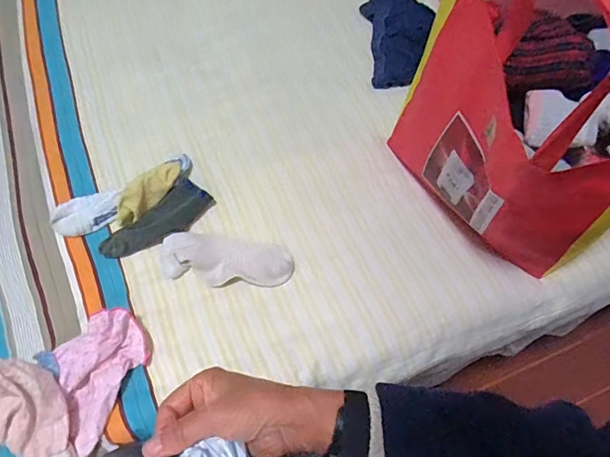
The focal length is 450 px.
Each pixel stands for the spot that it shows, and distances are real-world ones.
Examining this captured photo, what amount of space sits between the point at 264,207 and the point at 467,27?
33.3 centimetres

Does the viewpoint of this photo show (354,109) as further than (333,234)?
Yes

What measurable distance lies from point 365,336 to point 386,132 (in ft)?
1.02

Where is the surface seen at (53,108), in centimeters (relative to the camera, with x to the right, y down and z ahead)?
(-37.8, -18.0, 68.2)

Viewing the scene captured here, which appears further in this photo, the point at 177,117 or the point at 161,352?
the point at 177,117

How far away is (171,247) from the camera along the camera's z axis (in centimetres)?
59.0

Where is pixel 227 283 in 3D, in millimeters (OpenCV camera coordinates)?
(-99, 70, 581)

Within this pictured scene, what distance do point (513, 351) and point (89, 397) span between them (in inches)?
24.50

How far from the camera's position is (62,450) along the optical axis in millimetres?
472

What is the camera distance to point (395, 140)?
65.5 cm

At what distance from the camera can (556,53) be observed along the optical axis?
44.1 cm

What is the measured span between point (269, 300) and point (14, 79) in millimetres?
527

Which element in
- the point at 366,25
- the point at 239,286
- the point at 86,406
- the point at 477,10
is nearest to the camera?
the point at 477,10

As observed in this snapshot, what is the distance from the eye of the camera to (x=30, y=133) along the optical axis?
662 mm

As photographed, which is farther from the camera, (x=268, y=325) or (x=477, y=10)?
(x=268, y=325)

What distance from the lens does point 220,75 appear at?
722 mm

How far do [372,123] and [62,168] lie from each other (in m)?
0.46

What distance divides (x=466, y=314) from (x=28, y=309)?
0.55 meters

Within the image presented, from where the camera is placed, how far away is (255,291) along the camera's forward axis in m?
0.59

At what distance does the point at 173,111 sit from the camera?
2.249 feet

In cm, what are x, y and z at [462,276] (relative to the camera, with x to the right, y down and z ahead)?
(20.2, 6.2, 58.3)

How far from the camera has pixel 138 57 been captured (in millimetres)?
723

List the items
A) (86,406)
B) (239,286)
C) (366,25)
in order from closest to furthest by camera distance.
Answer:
1. (86,406)
2. (239,286)
3. (366,25)
